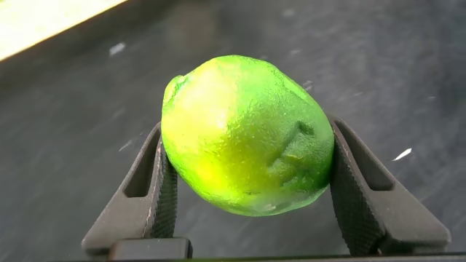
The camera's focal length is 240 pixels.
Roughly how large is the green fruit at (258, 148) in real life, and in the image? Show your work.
True size ≈ 6.9 cm
Edges: (185, 75), (311, 201)
Size in pixels = √((311 - 185)² + (201 - 75)²) = 178 px
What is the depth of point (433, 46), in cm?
27.0
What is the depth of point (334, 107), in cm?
24.6
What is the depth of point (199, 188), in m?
0.087
